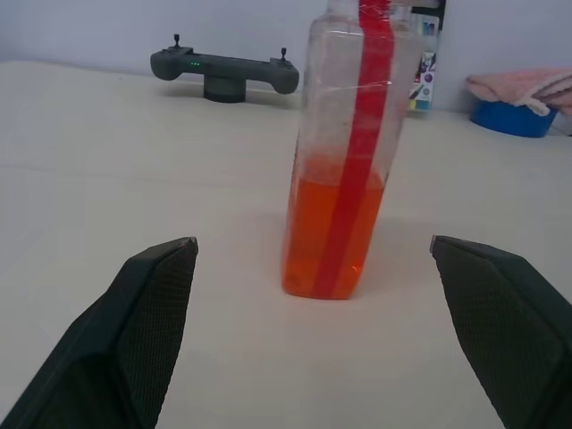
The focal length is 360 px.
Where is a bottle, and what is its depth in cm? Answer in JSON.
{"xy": [348, 152], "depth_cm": 15.1}
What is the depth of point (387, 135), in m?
0.147
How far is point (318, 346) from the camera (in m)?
0.165
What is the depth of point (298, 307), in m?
0.186
